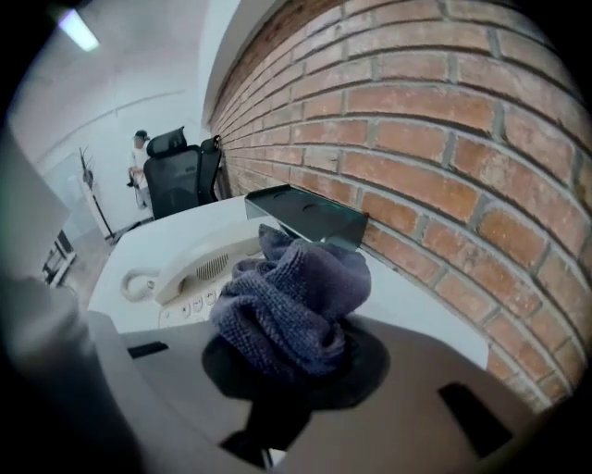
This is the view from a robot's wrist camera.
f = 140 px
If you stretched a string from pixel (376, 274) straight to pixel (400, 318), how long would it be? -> About 86 millimetres
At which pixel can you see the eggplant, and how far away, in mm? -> Not in view
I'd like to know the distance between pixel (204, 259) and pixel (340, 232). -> About 190 millimetres
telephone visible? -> Yes
